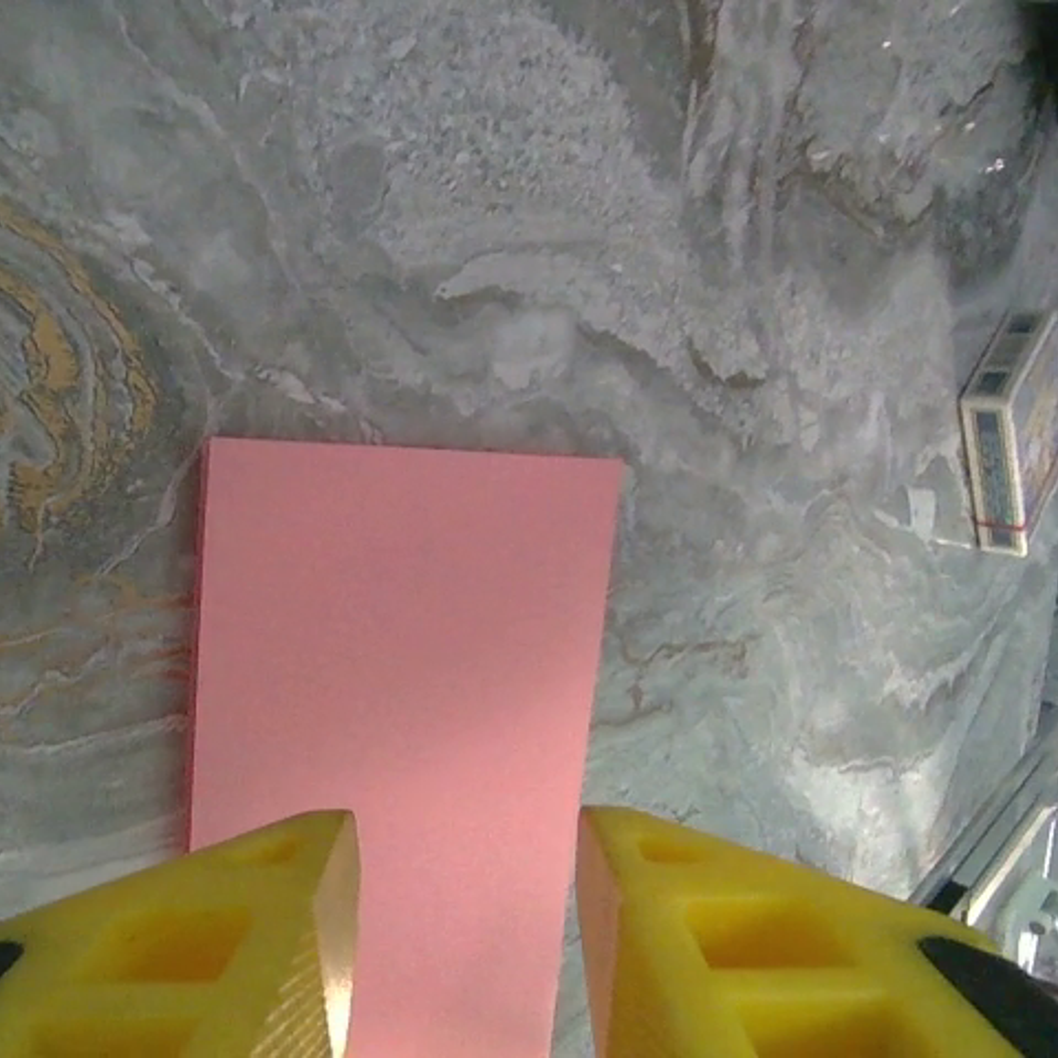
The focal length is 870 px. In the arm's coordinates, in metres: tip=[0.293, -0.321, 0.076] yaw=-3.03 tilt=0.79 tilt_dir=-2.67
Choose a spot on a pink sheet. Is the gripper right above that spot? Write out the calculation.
Pink sheet: at (404, 600)
Where the gripper would land: (205, 703)
Gap right in the picture ≈ 0.039 m
Gap up in the picture ≈ 0.009 m
Picture right, in the arm's axes = (cos(yaw), sin(yaw)) = (cos(-3.03), sin(-3.03)) = (-0.994, -0.111)
Picture up, in the arm's axes = (-sin(yaw), cos(yaw)) = (0.111, -0.994)
Move = gap right · picture right + gap up · picture up = 0.039 · (-0.994, -0.111) + 0.009 · (0.111, -0.994) = (-0.038, -0.013) m
New position = tip + move = (0.293, -0.321) + (-0.038, -0.013) = (0.255, -0.334) m
Distance to move = √((-0.038)² + (-0.013)²) = 0.040 m
Lined up (within 0.02 m)? 0.040 ≥ 0.02, so no
